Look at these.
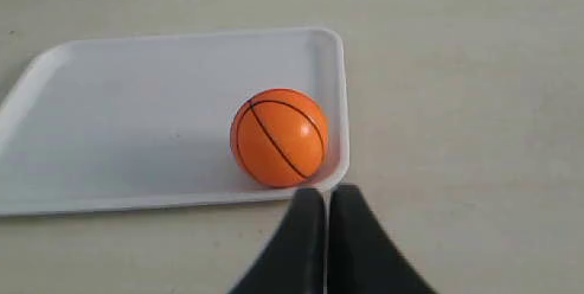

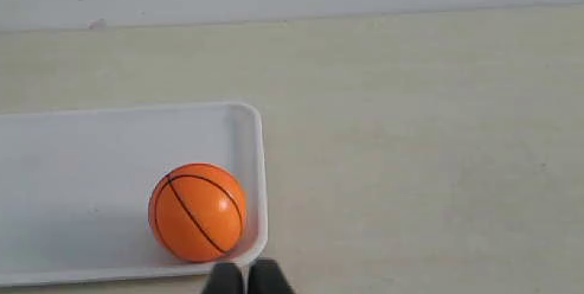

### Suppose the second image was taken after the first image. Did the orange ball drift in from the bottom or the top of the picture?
the top

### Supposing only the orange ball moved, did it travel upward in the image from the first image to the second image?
no

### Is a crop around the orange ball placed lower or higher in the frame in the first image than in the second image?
higher

